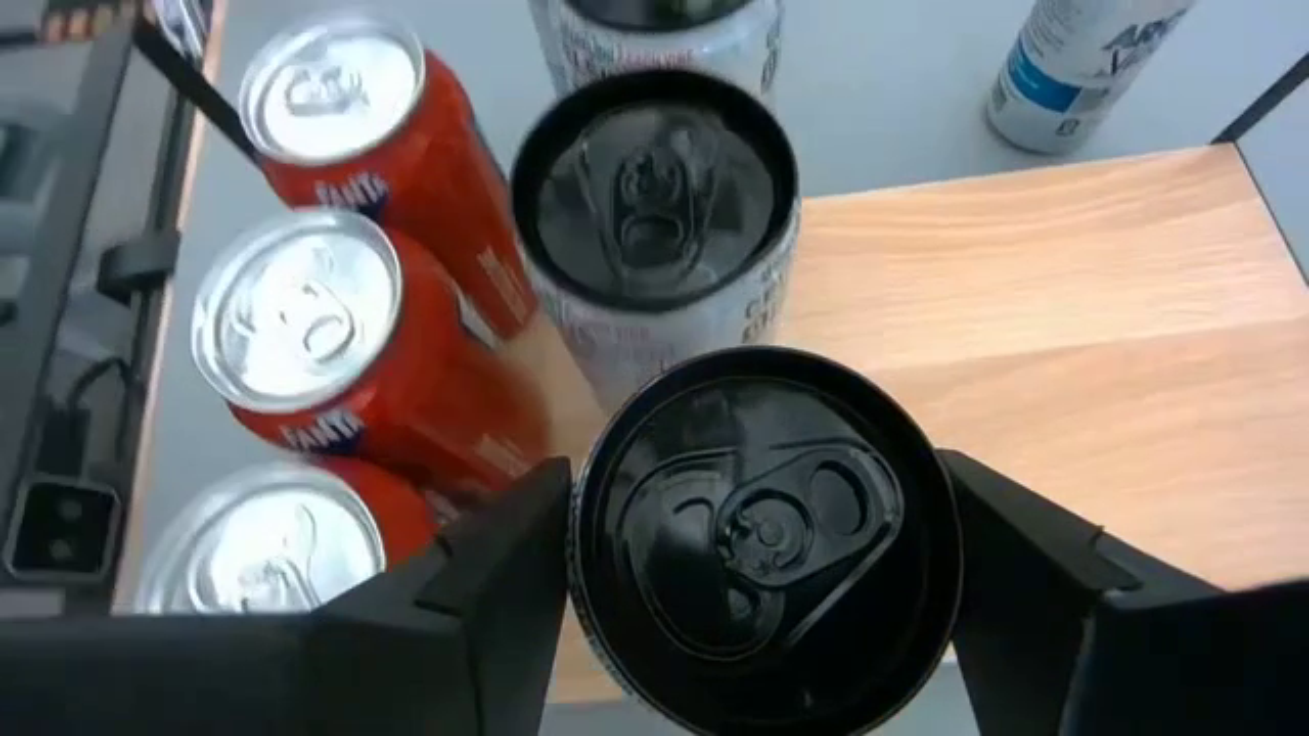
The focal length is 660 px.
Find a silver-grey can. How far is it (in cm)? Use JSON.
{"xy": [716, 37], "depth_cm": 14.1}
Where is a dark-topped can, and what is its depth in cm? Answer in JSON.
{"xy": [765, 559], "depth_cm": 9.8}
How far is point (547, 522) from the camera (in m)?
0.089
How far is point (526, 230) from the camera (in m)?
0.126
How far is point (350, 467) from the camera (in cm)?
15.7
